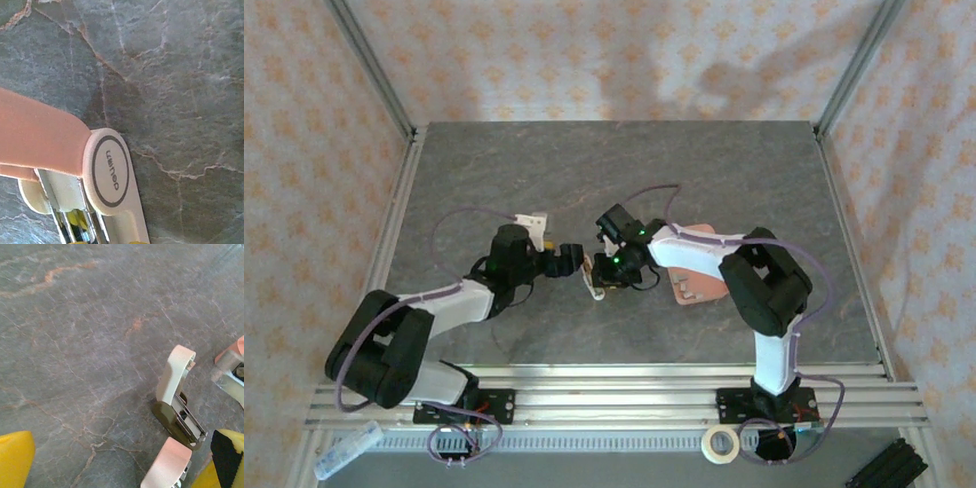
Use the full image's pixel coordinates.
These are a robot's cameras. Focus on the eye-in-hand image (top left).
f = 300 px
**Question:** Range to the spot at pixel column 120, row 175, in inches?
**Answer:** Approx. 3.6 inches

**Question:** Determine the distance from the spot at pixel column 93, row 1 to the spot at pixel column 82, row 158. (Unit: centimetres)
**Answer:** Approx. 4.8 centimetres

